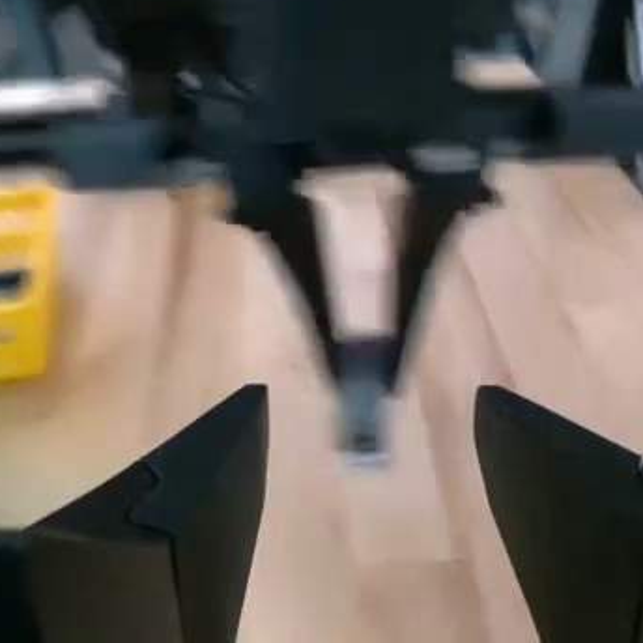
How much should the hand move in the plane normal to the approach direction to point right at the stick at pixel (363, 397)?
right by 0.003 m; down by 0.036 m

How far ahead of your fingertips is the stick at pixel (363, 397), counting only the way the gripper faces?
0.076 m

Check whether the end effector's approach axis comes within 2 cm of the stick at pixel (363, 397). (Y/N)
N

